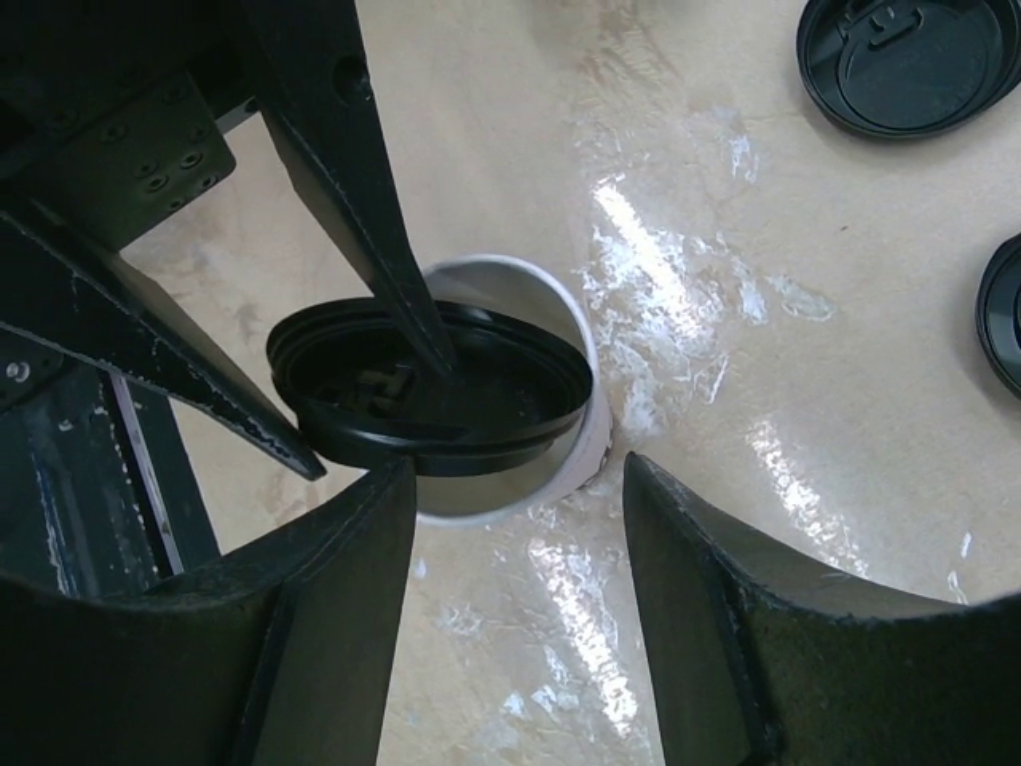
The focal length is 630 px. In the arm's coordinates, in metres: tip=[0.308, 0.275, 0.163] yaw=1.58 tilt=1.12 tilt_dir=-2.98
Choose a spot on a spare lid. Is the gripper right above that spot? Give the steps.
Spare lid: pixel (908, 66)
Where the gripper would land: (533, 473)
Offset right in the image ~ 0.138 m
Offset up in the image ~ 0.187 m
Image right, in the arm's axes = (cos(yaw), sin(yaw)) = (cos(1.58), sin(1.58)) = (-0.009, 1.000)
Image up, in the arm's axes = (-sin(yaw), cos(yaw)) = (-1.000, -0.009)
Move = offset right * image right + offset up * image up = 0.138 * (-0.009, 1.000) + 0.187 * (-1.000, -0.009) = (-0.188, 0.136) m
Goal = tip + move = (0.308, 0.275) + (-0.188, 0.136) = (0.120, 0.411) m
Length of the move = sqrt((-0.188)**2 + 0.136**2) = 0.232 m
Lined up (within 0.02 m)? 0.232 >= 0.02, so no
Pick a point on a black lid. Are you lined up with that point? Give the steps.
Black lid: pixel (423, 391)
Where the gripper would land: (533, 473)
Offset right in the image ~ -0.037 m
Offset up in the image ~ 0.026 m
Image right, in the arm's axes = (cos(yaw), sin(yaw)) = (cos(1.58), sin(1.58)) = (-0.009, 1.000)
Image up, in the arm's axes = (-sin(yaw), cos(yaw)) = (-1.000, -0.009)
Move = offset right * image right + offset up * image up = -0.037 * (-0.009, 1.000) + 0.026 * (-1.000, -0.009) = (-0.026, -0.037) m
Goal = tip + move = (0.308, 0.275) + (-0.026, -0.037) = (0.282, 0.238) m
Length of the move = sqrt((-0.026)**2 + (-0.037)**2) = 0.045 m
Lined up (within 0.02 m)? 0.045 >= 0.02, so no
